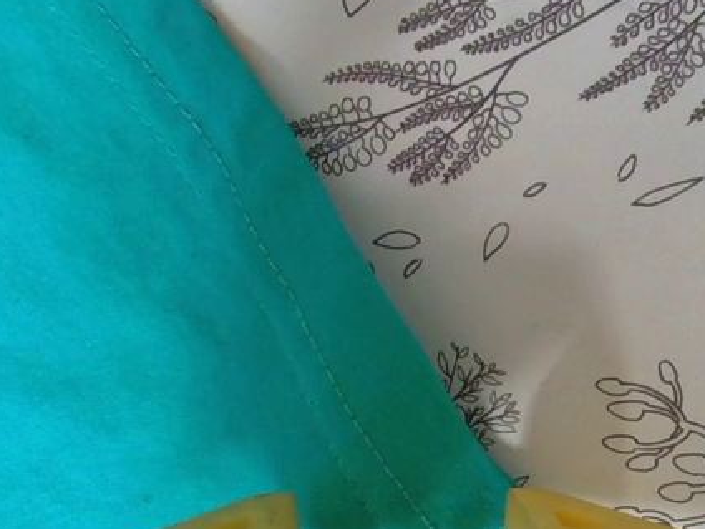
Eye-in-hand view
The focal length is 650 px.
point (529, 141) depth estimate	8.8 centimeters
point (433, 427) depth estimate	9.7 centimeters
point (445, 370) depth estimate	9.7 centimeters
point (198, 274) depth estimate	10.3 centimeters
